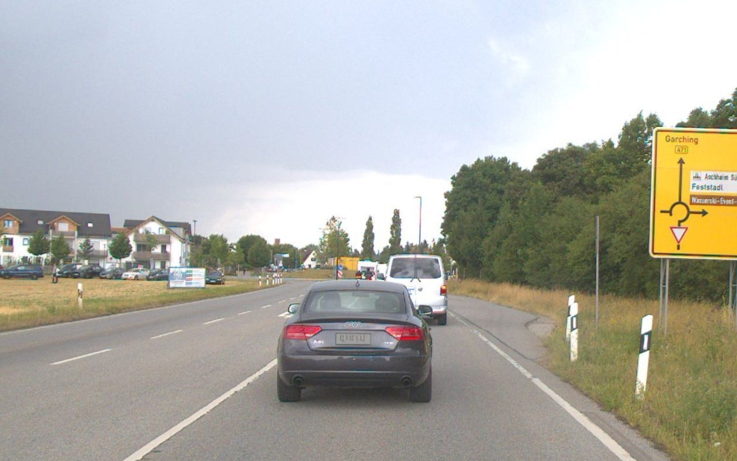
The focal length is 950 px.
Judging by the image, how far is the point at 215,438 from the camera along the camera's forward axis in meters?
8.75

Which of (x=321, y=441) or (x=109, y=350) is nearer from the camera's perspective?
(x=321, y=441)

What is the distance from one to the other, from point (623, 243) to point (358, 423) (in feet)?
121

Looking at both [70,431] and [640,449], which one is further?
[70,431]

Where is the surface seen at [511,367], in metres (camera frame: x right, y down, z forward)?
(2.36, 2.15, 15.49)

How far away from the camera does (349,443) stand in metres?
8.55

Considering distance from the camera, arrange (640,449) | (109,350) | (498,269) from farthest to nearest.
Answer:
(498,269), (109,350), (640,449)

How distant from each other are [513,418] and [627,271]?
38607 mm

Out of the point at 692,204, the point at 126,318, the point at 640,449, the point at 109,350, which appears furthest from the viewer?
the point at 126,318

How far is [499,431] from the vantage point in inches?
361

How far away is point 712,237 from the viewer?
21.8 meters

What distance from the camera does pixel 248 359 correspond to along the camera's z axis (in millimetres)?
16482

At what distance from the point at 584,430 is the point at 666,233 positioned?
1359 cm

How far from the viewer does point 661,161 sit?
2196cm

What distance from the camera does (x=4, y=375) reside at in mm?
14321

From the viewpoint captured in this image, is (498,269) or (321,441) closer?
(321,441)

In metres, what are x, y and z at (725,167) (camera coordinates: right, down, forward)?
(8.41, -1.43, 21.82)

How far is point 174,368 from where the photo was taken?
15.1 m

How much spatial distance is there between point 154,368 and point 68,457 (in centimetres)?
708

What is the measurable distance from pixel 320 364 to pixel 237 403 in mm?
1350

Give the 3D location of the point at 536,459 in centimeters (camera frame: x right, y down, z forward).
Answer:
(141, 183, 783)

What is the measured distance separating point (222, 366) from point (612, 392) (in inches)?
271

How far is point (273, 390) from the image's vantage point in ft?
40.6
